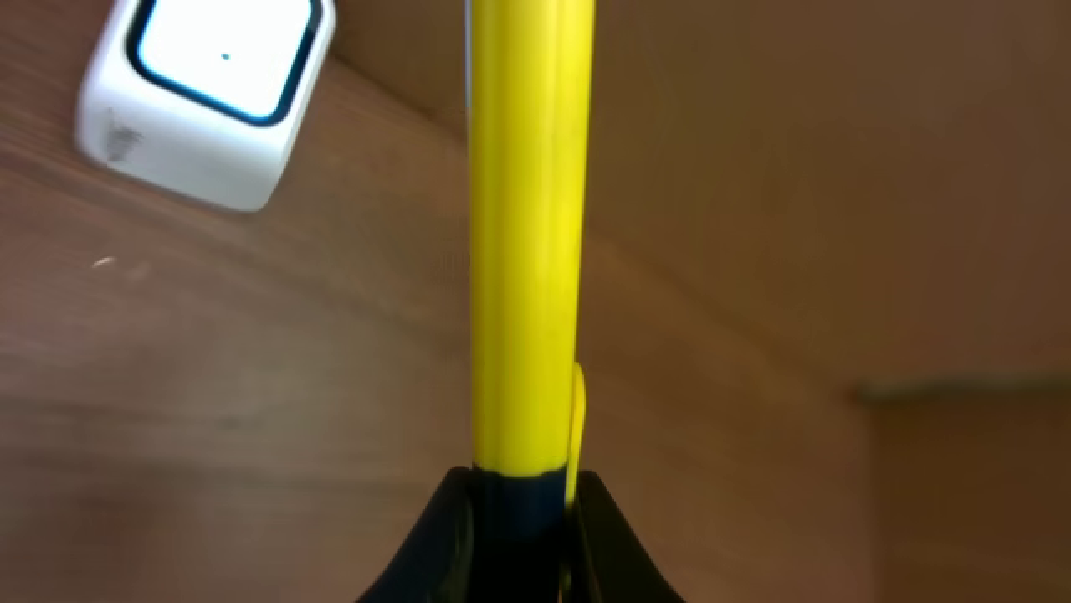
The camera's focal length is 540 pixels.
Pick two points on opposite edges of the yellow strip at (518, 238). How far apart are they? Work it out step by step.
Real span ≈ 1.3 cm
Opposite edges: (472, 238), (579, 238)
Apparent span = 579 − 472 = 107 px
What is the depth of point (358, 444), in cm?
33.3
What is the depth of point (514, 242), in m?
0.06
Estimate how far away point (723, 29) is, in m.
0.30
